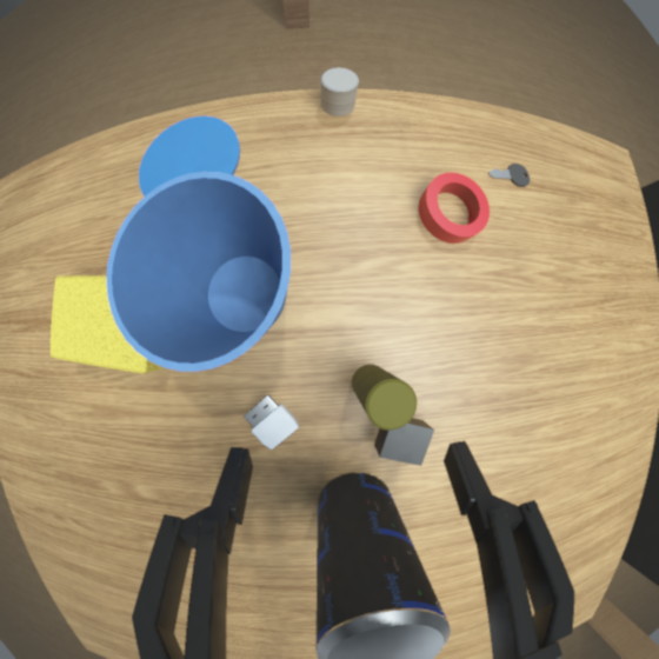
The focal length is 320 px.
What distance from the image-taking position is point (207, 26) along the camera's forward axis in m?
1.07

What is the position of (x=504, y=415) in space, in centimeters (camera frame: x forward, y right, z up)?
(21.2, 13.2, -6.6)

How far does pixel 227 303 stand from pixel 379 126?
6.89 inches

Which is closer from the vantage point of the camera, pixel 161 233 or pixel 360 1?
pixel 161 233

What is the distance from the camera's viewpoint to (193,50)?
106.6cm

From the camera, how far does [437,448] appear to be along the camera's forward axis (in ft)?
0.69

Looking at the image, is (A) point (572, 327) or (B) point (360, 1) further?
(B) point (360, 1)

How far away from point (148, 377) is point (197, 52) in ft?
5.69

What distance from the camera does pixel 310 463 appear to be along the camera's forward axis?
0.21m

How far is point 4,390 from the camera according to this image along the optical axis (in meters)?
0.20

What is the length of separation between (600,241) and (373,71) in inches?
54.28

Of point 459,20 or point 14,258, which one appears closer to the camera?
point 14,258

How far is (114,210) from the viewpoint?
0.671 ft

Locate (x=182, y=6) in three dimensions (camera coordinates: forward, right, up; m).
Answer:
(1.065, -0.885, 1.951)

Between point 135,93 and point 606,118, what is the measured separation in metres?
2.68

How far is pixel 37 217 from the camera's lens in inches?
7.94

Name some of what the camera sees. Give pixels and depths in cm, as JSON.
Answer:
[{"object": "plug", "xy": [271, 421], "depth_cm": 19.7}, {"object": "sponge", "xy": [91, 327], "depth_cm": 16.4}, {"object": "coaster", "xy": [190, 152], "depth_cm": 20.3}, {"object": "block", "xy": [405, 443], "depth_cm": 18.6}, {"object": "cylinder", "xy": [384, 397], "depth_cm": 14.0}, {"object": "can", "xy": [371, 578], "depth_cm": 9.8}]

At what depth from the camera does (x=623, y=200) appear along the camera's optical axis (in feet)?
0.71
